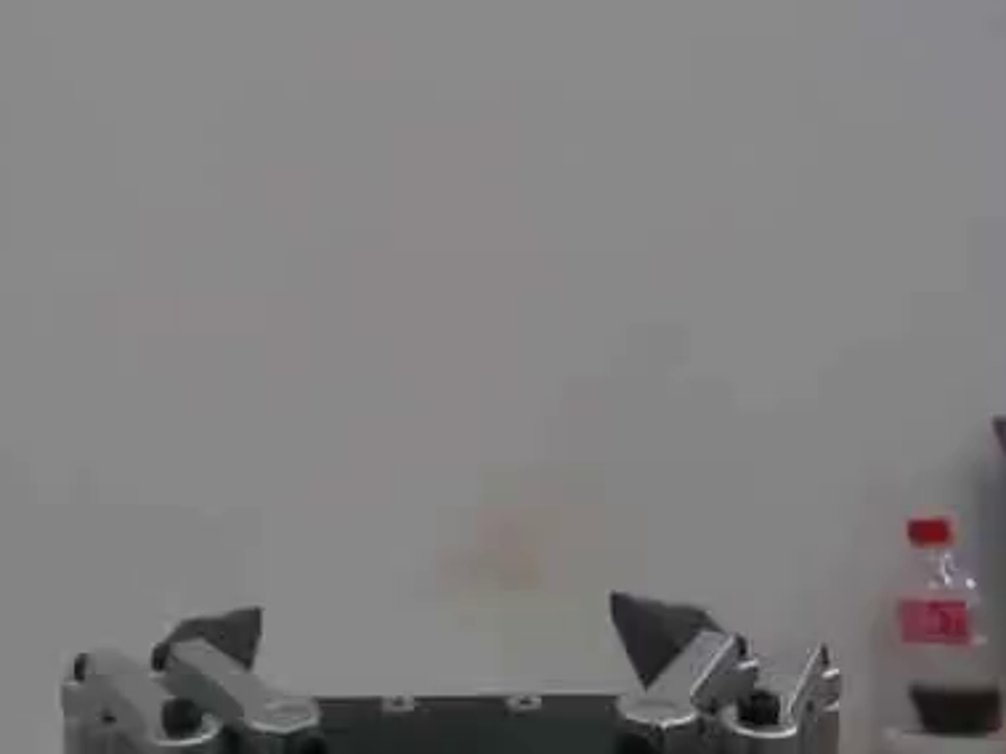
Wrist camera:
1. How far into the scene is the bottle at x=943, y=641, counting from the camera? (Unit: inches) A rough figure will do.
The camera is 27 inches from the bottle at x=943, y=641.
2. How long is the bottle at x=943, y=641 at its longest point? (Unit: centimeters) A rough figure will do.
About 17 centimeters, I think.
